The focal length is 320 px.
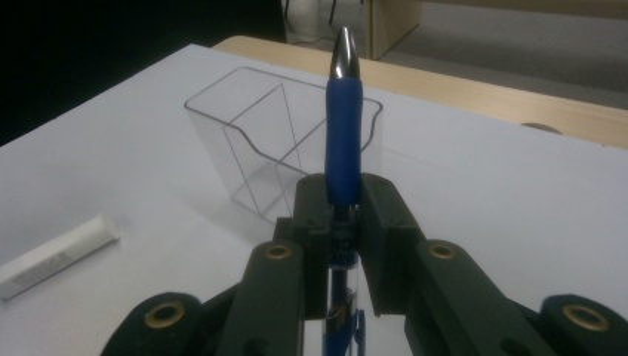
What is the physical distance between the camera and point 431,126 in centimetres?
33.3

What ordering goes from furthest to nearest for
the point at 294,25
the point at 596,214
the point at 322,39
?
the point at 294,25 → the point at 322,39 → the point at 596,214

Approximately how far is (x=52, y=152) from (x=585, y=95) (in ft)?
6.179

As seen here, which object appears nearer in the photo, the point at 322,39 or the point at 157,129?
the point at 157,129

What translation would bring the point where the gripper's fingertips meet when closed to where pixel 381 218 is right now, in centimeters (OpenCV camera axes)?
(0.6, 0.2, -4.1)

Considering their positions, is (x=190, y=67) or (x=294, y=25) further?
(x=294, y=25)

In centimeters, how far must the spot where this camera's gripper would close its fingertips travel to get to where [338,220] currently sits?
2.6

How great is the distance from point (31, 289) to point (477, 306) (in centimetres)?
33.2

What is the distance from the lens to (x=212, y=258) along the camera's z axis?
255 millimetres

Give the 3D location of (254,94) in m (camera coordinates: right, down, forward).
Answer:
(-0.048, -0.067, 0.258)

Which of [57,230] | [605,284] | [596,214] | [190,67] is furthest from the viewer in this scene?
[190,67]

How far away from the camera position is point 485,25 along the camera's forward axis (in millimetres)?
2004

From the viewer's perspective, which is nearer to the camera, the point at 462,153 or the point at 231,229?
the point at 231,229

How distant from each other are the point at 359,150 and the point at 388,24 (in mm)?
1947

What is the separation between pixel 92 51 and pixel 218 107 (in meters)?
0.844

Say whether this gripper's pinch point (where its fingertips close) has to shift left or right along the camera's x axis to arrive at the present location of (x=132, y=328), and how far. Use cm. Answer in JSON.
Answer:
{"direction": "left", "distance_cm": 3.8}

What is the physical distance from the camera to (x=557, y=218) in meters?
0.240

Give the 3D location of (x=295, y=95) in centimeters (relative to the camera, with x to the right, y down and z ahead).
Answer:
(-1.3, -6.1, 23.8)

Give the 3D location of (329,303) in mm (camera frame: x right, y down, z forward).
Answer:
(4, 34, 87)

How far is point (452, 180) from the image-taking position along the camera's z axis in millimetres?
280

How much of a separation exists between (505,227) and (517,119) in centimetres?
17.6

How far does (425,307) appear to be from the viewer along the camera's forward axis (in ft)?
0.205

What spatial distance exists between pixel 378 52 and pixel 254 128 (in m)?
1.766

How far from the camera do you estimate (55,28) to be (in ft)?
2.532

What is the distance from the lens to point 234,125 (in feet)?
0.657

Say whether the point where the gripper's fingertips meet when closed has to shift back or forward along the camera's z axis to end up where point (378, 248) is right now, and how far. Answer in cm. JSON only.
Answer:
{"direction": "back", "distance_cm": 4.0}

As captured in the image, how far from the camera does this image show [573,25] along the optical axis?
1.876m
